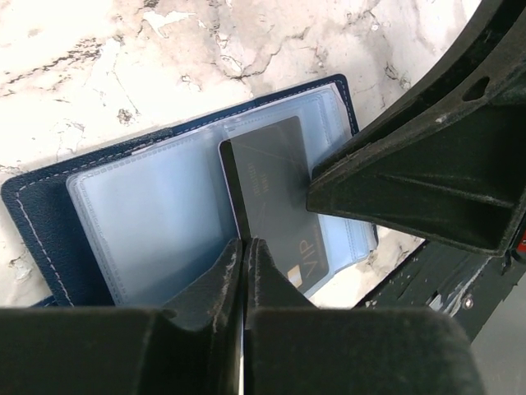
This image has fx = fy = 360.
**How far is it from the fingertips to the black VIP-marked card? A rough figure will do.**
0.04m

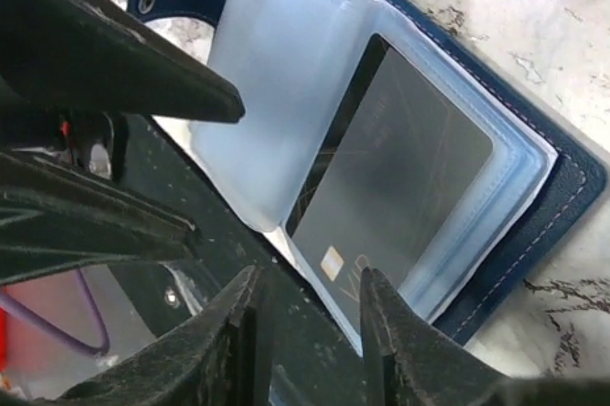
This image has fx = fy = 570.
**How far is it from the fingertips to the black VIP-marked card? A rough figure will do.**
0.05m

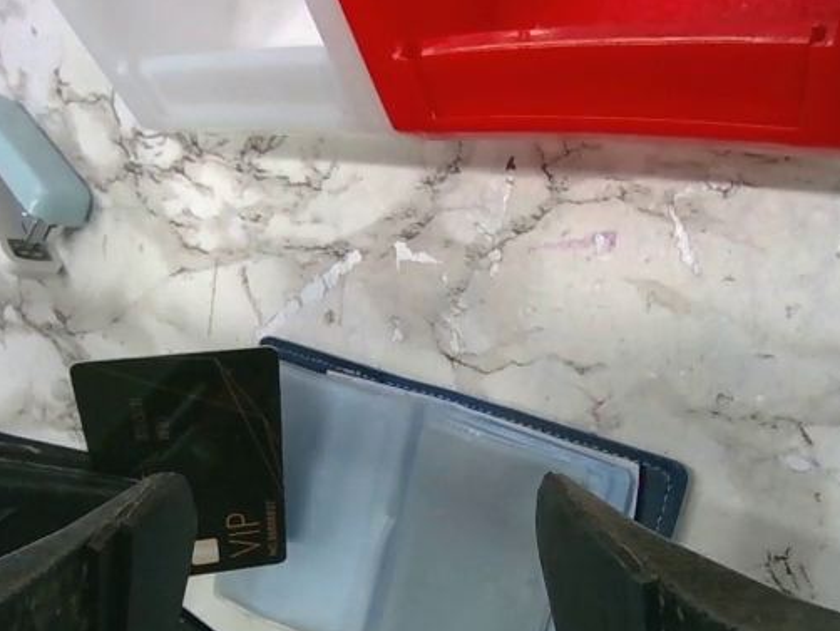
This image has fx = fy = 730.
**How far is it from the fingertips to the white plastic bin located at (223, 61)? A rough figure will do.**
0.16m

